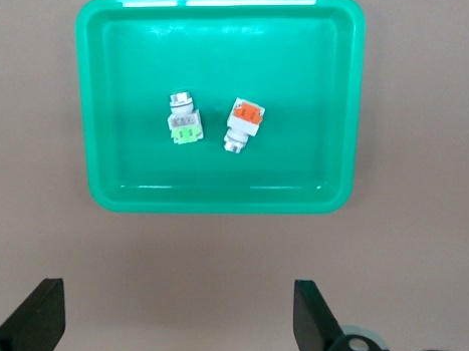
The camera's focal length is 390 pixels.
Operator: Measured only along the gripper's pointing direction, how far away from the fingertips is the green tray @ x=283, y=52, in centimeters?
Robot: 33 cm
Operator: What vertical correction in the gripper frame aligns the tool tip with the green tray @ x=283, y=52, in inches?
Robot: up by 6 in
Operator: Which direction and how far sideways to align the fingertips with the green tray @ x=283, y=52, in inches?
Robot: right by 4 in
